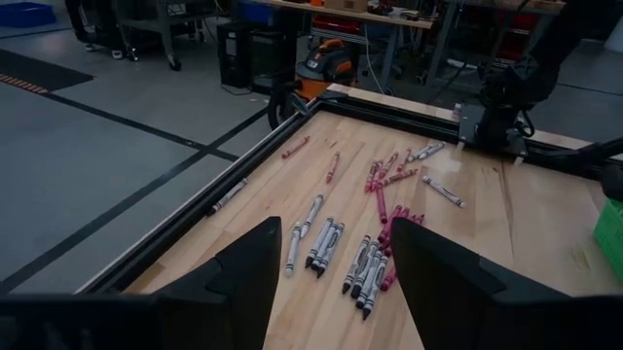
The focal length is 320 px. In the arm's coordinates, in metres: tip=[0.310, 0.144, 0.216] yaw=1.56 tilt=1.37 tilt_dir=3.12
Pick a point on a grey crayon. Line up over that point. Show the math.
Grey crayon: at (318, 199)
Where the gripper would land: below the picture
Offset right in the picture ≈ 0.009 m
Offset up in the picture ≈ 0.288 m
Picture right, in the arm's axes = (cos(yaw), sin(yaw)) = (cos(1.56), sin(1.56)) = (0.011, 1.000)
Picture up, in the arm's axes = (-sin(yaw), cos(yaw)) = (-1.000, 0.011)
Move = offset right × picture right + offset up × picture up = 0.009 × (0.011, 1.000) + 0.288 × (-1.000, 0.011) = (-0.288, 0.012) m
Target = tip + move = (0.310, 0.144) + (-0.288, 0.012) = (0.022, 0.156) m
Distance to move = √((-0.288)² + 0.012²) = 0.288 m
Lined up to begin with (within 0.02 m)? 0.288 ≥ 0.02, so no
